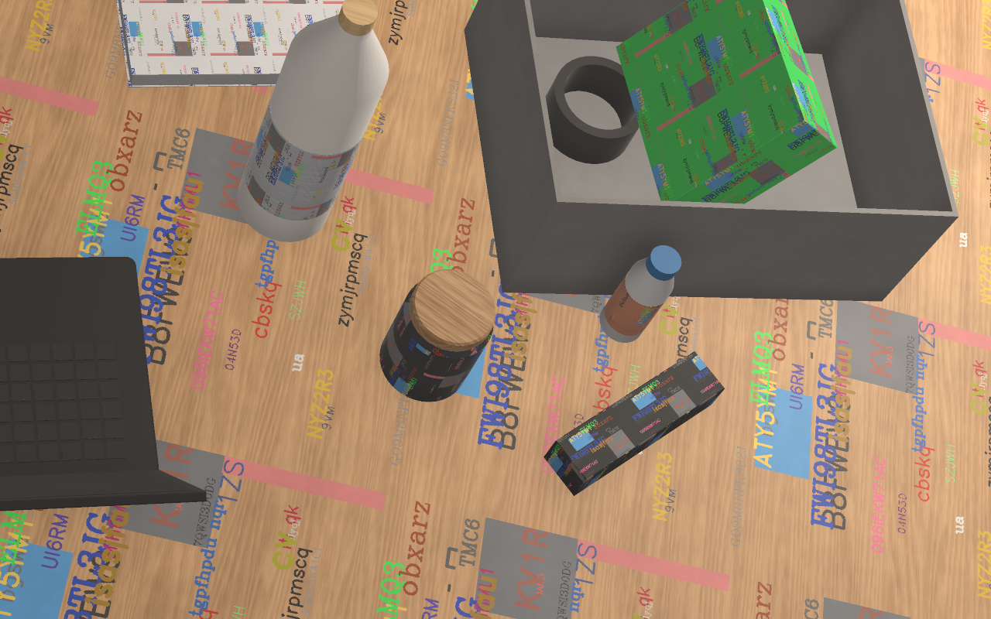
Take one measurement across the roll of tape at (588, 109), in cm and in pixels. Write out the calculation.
Real size ~ 10.6 cm
Endpoints: (574, 59), (604, 163)
Size in the image = sqrt((604 - 574)**2 + (163 - 59)**2) = 108 px
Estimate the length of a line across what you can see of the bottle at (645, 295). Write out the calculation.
Real size ~ 4.3 cm
Endpoints: (622, 279), (660, 306)
Size in the image = sqrt((660 - 622)**2 + (306 - 279)**2) = 47 px
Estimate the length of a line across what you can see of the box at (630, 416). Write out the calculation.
Real size ~ 5.0 cm
Endpoints: (619, 400), (649, 445)
Size in the image = sqrt((649 - 619)**2 + (445 - 400)**2) = 54 px
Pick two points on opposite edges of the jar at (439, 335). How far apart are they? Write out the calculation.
Real size ~ 8.0 cm
Endpoints: (398, 312), (477, 357)
Size in the image = sqrt((477 - 398)**2 + (357 - 312)**2) = 91 px
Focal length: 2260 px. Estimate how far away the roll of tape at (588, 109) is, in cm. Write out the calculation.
Distance from the camera = focal length * real size / size in the image = 2260 * 10.6 / 108 = 221.8 cm
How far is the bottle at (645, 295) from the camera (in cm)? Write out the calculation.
Distance from the camera = focal length * real size / size in the image = 2260 * 4.3 / 47 = 206.8 cm
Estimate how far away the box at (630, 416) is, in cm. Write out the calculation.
Distance from the camera = focal length * real size / size in the image = 2260 * 5.0 / 54 = 209.3 cm
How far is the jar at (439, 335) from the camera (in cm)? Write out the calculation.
Distance from the camera = focal length * real size / size in the image = 2260 * 8.0 / 91 = 198.7 cm
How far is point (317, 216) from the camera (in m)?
2.075
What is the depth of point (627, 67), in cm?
221.8
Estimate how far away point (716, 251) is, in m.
2.124
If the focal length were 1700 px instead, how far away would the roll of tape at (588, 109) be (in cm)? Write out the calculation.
Distance from the camera = focal length * real size / size in the image = 1700 * 10.6 / 108 = 166.9 cm
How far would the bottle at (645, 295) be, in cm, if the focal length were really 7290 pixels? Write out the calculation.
Distance from the camera = focal length * real size / size in the image = 7290 * 4.3 / 47 = 667.0 cm
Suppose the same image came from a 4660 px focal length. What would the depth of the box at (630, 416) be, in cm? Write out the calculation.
Distance from the camera = focal length * real size / size in the image = 4660 * 5.0 / 54 = 431.5 cm
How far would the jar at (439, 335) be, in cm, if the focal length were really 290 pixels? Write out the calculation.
Distance from the camera = focal length * real size / size in the image = 290 * 8.0 / 91 = 25.5 cm
